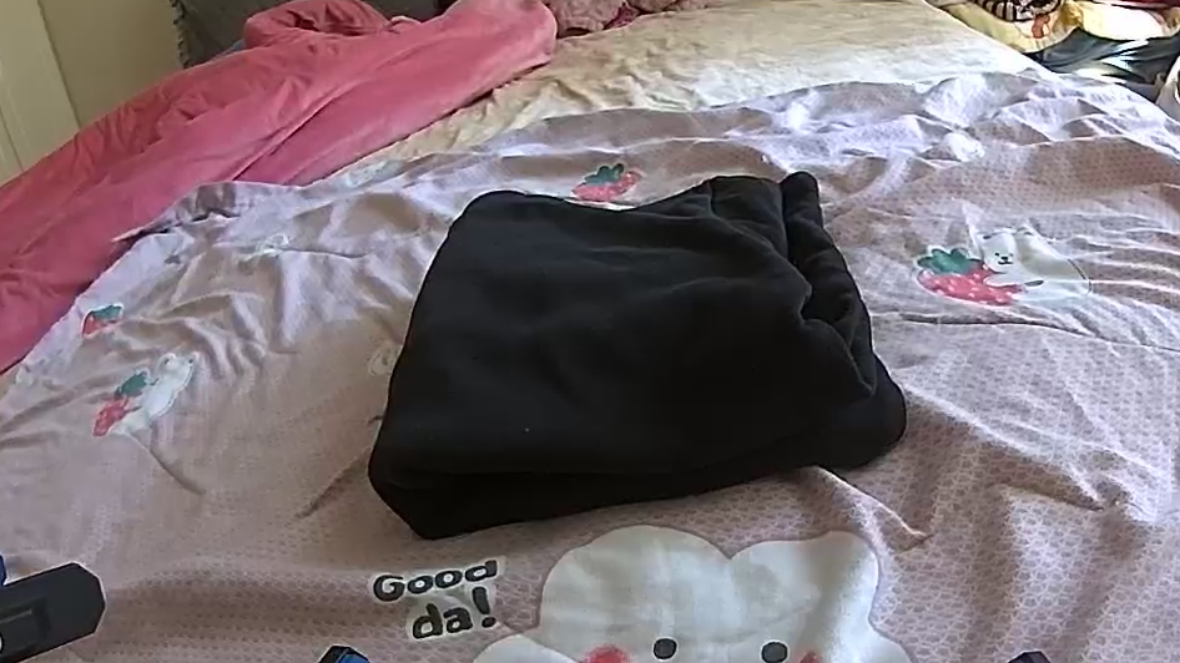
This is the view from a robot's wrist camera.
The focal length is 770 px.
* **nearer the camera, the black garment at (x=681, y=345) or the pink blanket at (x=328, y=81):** The black garment
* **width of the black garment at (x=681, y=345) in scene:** 183 millimeters
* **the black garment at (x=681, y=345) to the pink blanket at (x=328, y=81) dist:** 985 millimeters
